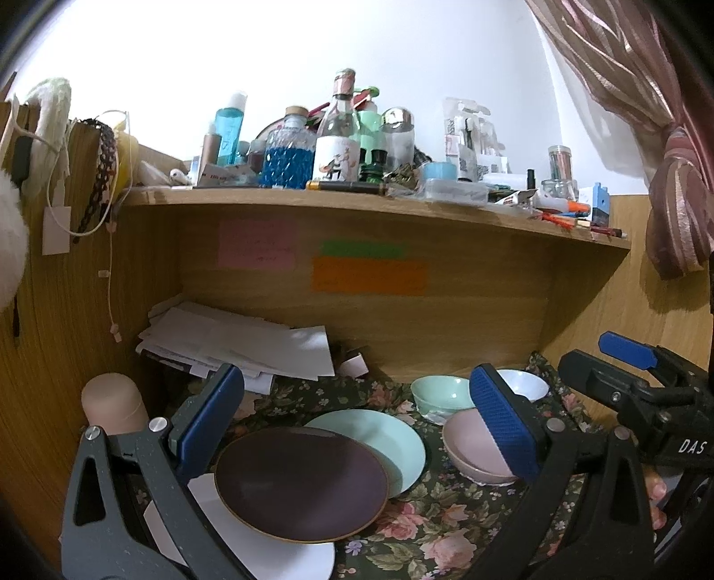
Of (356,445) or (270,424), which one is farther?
(270,424)

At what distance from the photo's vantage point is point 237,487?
243 millimetres

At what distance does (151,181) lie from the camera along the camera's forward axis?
0.238 meters

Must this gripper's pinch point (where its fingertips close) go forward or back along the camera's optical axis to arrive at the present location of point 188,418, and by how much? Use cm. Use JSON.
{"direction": "back", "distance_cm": 6.5}

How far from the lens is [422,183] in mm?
251

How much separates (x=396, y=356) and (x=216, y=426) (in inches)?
18.63

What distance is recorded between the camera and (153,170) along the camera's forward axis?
0.240m

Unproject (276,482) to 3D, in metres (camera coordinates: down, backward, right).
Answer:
(0.244, -0.267, -0.101)

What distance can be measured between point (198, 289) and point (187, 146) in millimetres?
290

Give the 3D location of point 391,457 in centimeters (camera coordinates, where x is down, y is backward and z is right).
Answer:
(24.2, -33.2, 4.8)

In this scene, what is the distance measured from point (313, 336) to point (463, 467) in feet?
0.955

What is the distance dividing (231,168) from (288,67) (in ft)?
1.052

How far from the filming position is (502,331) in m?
0.535

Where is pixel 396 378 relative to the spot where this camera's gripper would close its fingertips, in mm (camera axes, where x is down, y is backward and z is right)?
(152, -401, 82)

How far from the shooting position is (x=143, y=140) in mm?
394

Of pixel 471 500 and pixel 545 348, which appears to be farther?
pixel 545 348

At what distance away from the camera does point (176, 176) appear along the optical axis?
25.9cm

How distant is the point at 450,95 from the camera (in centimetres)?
44.0

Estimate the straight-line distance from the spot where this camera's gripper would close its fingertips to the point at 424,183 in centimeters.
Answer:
18.4

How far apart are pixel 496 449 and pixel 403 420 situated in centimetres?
16.9

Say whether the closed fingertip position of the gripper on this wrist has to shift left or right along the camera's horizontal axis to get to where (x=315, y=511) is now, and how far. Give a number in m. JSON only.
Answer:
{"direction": "left", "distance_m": 0.046}

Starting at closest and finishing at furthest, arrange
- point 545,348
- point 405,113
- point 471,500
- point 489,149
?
point 471,500 → point 405,113 → point 489,149 → point 545,348

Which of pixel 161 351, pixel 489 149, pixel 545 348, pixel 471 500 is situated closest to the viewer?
pixel 471 500

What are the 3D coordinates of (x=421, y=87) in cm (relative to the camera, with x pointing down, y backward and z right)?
(-40.2, -43.4, 13.0)

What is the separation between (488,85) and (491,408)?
2.152ft

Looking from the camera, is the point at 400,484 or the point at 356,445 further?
the point at 356,445

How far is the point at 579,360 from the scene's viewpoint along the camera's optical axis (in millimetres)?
97
